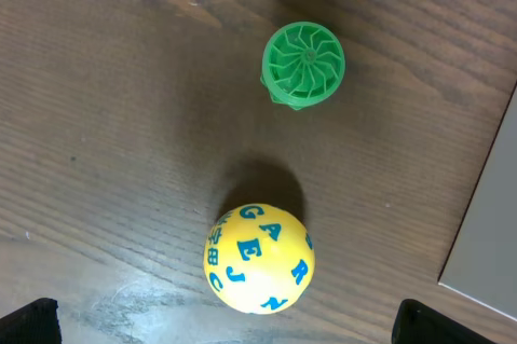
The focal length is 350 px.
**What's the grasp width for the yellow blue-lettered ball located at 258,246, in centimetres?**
6.2 centimetres

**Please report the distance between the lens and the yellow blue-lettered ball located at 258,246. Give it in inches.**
7.3 inches

